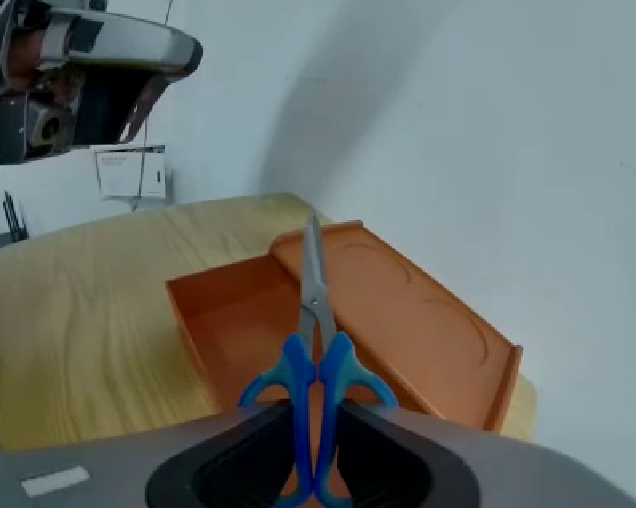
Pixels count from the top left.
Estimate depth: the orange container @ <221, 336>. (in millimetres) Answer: 210 mm.
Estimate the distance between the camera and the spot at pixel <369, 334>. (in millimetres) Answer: 179 mm.
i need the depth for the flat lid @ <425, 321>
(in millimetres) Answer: 206 mm.
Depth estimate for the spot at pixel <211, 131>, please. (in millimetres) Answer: 790 mm.
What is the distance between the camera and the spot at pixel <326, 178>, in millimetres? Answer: 481 mm.
